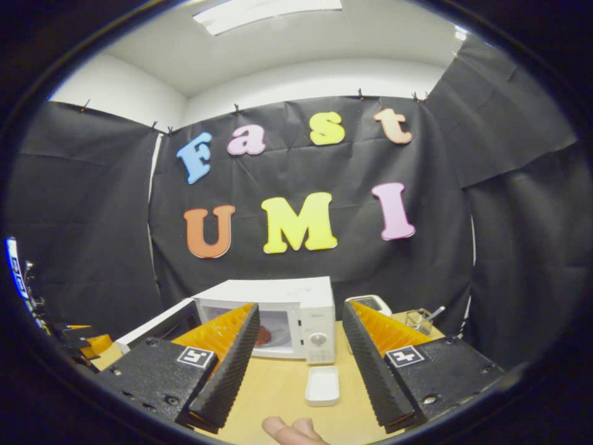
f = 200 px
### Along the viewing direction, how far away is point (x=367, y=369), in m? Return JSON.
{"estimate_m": 0.071}

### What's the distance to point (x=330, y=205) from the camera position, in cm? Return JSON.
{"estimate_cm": 93.2}

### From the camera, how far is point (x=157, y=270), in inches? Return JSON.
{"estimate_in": 36.1}

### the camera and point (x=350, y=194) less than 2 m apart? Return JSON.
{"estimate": true}

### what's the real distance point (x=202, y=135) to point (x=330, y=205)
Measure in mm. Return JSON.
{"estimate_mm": 939}

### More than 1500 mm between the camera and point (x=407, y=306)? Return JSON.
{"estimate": false}

